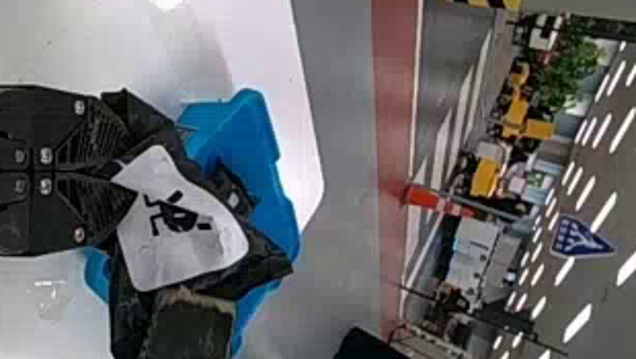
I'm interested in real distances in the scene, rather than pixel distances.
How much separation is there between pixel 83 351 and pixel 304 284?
2753mm

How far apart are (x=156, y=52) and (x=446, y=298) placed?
25.947 feet

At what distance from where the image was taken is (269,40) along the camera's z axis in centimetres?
54.7

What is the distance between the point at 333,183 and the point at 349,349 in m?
1.956

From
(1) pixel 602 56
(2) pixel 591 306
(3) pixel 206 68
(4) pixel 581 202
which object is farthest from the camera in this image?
(1) pixel 602 56

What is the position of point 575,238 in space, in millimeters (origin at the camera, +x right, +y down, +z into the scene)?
(2278, 528, 4192)

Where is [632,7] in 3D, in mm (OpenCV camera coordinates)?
(1379, -763, 2074)

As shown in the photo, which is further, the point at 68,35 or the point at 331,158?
the point at 331,158

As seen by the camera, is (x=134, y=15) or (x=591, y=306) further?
(x=591, y=306)

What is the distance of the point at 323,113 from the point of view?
2.595 m

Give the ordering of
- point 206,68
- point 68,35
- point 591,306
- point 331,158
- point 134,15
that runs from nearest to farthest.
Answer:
point 68,35, point 134,15, point 206,68, point 331,158, point 591,306

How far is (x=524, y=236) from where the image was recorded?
7722 mm

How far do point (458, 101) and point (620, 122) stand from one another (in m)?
3.020

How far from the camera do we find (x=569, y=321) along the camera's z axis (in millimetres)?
5775

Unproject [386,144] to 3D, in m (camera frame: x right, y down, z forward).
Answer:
(0.574, -0.301, 3.865)

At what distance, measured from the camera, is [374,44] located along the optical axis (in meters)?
2.924

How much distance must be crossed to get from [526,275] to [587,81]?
456.8 cm

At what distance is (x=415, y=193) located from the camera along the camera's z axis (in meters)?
4.902

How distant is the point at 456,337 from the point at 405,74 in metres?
5.229

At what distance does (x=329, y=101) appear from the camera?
2613 mm

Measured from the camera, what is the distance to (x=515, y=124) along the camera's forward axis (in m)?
8.996

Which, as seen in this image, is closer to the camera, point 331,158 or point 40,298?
point 40,298

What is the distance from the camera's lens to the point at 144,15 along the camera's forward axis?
370 millimetres
